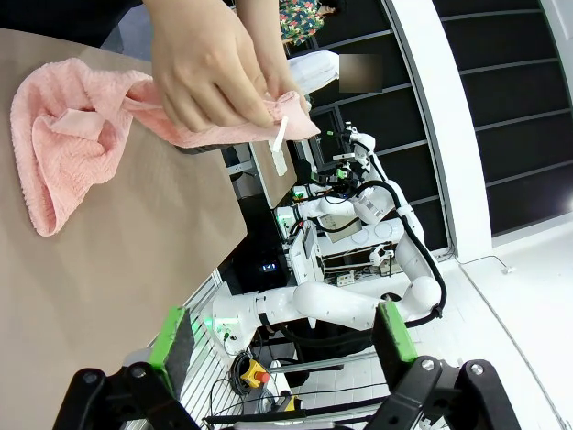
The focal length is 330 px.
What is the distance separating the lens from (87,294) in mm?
435

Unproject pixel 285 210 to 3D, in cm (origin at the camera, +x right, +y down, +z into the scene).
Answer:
(-0.6, -2.9, 211.5)

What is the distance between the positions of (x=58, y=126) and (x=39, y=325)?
0.280 m

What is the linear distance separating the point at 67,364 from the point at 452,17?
4745 mm

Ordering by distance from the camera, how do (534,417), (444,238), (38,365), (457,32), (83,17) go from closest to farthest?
(38,365) → (83,17) → (534,417) → (457,32) → (444,238)

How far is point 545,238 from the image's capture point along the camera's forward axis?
11.382 feet

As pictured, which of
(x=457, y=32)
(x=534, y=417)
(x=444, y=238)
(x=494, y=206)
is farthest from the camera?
(x=444, y=238)

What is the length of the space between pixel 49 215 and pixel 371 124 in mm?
4267

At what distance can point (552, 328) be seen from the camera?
2142 mm

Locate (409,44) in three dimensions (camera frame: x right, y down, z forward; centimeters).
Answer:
(154.6, -215.2, 361.4)

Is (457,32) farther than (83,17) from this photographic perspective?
Yes

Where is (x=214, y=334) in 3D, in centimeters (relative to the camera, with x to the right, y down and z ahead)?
(-22.8, 37.9, 99.7)

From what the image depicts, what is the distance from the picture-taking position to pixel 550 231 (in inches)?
140.48

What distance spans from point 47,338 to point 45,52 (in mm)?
464

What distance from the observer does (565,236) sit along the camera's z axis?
3.297 m

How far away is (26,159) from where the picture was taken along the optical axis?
0.365 metres

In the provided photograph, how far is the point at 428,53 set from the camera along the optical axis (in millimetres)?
3597

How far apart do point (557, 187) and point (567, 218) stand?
48.0 cm

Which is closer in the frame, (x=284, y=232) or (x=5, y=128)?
(x=5, y=128)

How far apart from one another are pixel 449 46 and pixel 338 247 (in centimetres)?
294.4

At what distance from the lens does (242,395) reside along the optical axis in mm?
1047

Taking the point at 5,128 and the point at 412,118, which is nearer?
the point at 5,128

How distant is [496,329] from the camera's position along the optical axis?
2.509m
